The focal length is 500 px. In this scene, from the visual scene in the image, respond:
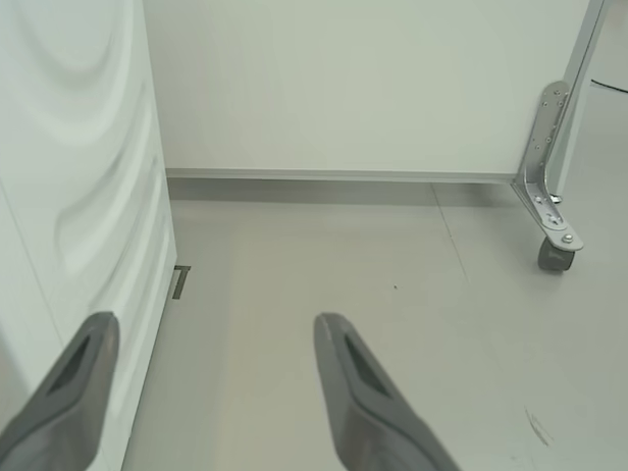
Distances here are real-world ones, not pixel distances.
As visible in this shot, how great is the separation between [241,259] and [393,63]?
1.214ft

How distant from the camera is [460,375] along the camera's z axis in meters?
0.679

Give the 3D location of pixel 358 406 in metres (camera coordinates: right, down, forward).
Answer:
(0.008, 0.029, 0.087)

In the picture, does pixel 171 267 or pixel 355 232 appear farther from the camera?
pixel 355 232

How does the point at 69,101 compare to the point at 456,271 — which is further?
the point at 456,271

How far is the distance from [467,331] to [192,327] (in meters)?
0.383

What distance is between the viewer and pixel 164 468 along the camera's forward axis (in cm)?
51.5

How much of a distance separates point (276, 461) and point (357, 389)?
0.507m

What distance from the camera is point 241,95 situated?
854mm

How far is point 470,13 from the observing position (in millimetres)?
816

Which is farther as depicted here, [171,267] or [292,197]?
[292,197]

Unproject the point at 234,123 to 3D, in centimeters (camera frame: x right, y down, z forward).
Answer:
(-13.7, -18.7, 87.7)

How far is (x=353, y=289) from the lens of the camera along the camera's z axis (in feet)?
2.641

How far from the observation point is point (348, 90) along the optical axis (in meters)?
0.862

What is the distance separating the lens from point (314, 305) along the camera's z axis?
2.495 ft

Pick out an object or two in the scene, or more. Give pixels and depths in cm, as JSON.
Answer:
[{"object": "caster", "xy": [553, 258], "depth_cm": 84.8}]

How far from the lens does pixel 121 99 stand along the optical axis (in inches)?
20.48

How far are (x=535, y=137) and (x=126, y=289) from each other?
0.701 meters
